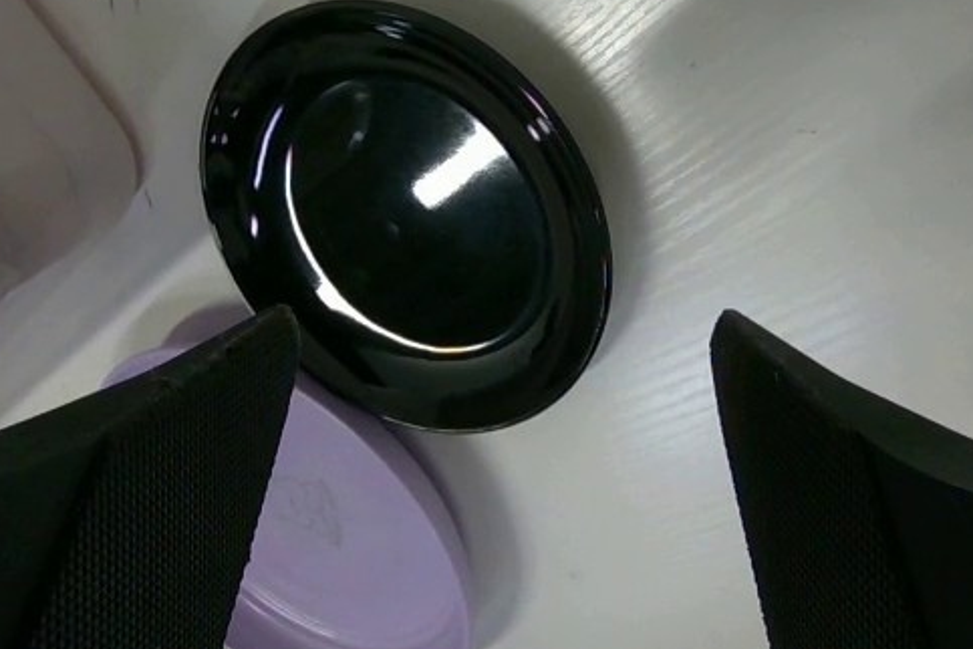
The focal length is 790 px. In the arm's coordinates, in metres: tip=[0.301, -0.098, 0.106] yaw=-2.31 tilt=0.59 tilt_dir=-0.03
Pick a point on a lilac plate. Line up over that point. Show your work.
Lilac plate: at (351, 611)
Spot straight below the gripper: (646, 165)
Gap right in the picture ~ -0.131 m
Gap up in the picture ~ -0.249 m
Picture right, in the arm's axes = (cos(yaw), sin(yaw)) = (cos(-2.31), sin(-2.31)) = (-0.674, -0.739)
Picture up, in the arm's axes = (-sin(yaw), cos(yaw)) = (0.739, -0.674)
Move = gap right * picture right + gap up * picture up = -0.131 * (-0.674, -0.739) + (-0.249) * (0.739, -0.674) = (-0.096, 0.265) m
Target = tip + move = (0.301, -0.098) + (-0.096, 0.265) = (0.205, 0.167) m
Length of the move = sqrt((-0.096)**2 + 0.265**2) = 0.282 m
Lined up to begin with (within 0.02 m)? 0.282 >= 0.02, so no
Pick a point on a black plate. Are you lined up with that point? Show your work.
Black plate: at (401, 192)
Spot straight below the gripper: (646, 165)
Gap right in the picture ~ -0.079 m
Gap up in the picture ~ -0.019 m
Picture right, in the arm's axes = (cos(yaw), sin(yaw)) = (cos(-2.31), sin(-2.31)) = (-0.674, -0.739)
Picture up, in the arm's axes = (-sin(yaw), cos(yaw)) = (0.739, -0.674)
Move = gap right * picture right + gap up * picture up = -0.079 * (-0.674, -0.739) + (-0.019) * (0.739, -0.674) = (0.039, 0.071) m
Target = tip + move = (0.301, -0.098) + (0.039, 0.071) = (0.340, -0.027) m
Length of the move = sqrt(0.039**2 + 0.071**2) = 0.081 m
Lined up (within 0.02 m)? 0.081 >= 0.02, so no
